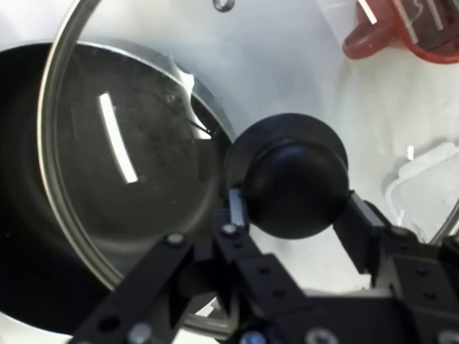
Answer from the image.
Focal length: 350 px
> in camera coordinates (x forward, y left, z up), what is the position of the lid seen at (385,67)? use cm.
(31.7, -14.3, 9.6)
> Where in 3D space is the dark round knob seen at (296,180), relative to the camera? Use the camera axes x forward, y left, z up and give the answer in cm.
(13.9, -2.7, -0.3)
